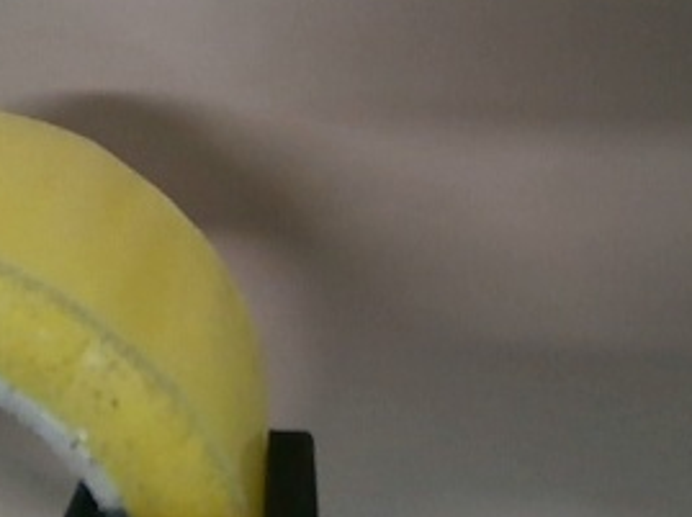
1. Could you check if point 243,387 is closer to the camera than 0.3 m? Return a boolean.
True
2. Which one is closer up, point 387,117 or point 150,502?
point 150,502
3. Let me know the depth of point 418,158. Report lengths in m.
0.19
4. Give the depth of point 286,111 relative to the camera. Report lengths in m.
0.19
